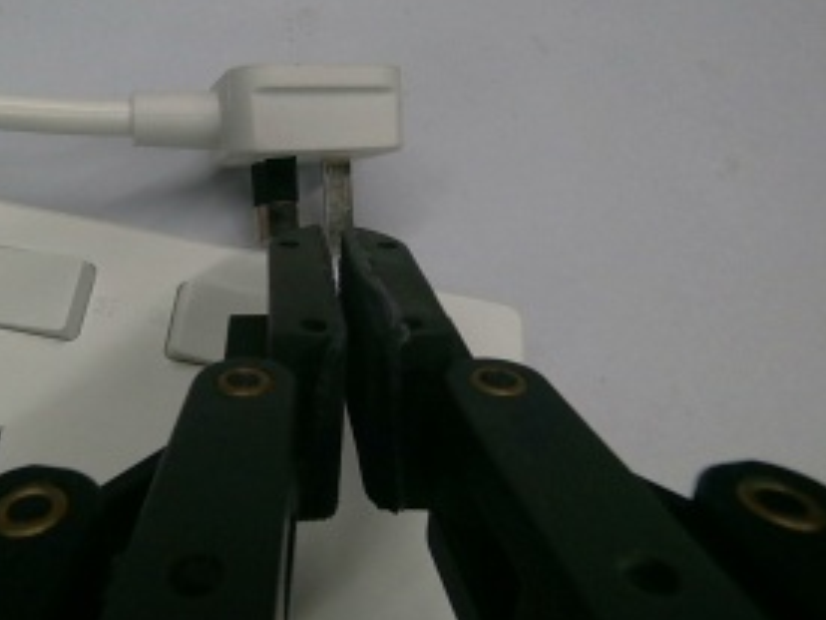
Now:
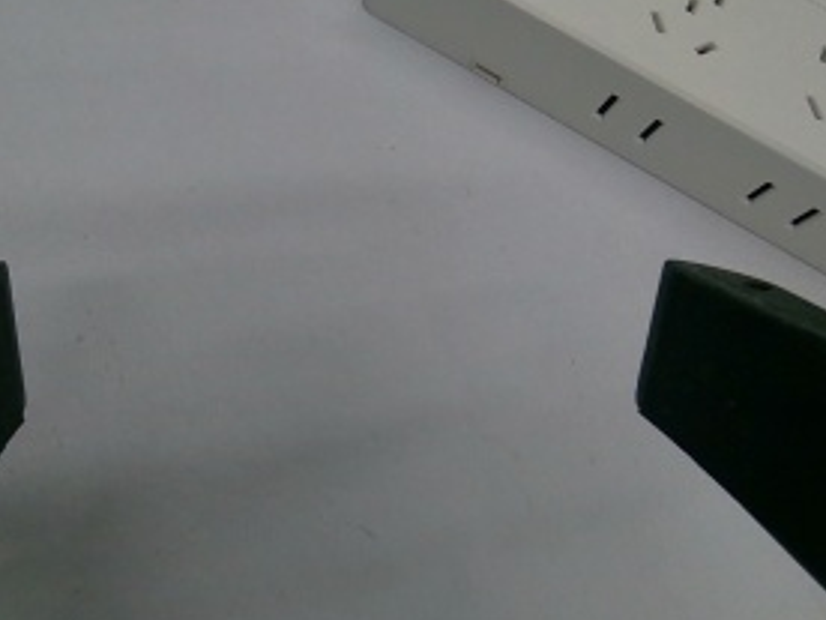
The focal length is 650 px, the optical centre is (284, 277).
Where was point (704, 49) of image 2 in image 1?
out of view
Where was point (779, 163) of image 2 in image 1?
out of view
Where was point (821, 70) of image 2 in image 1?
out of view
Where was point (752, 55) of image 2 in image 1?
out of view
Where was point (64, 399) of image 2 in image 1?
out of view
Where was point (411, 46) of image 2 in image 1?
out of view
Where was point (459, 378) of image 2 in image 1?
out of view
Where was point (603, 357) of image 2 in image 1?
out of view
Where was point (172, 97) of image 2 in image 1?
out of view
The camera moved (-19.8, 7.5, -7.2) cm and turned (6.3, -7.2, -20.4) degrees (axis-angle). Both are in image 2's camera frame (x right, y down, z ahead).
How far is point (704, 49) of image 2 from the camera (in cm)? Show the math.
In image 1: out of view, so can't triangulate
Estimated depth: about 16.6 cm
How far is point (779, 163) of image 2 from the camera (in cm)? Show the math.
In image 1: out of view, so can't triangulate
Estimated depth: about 15.7 cm
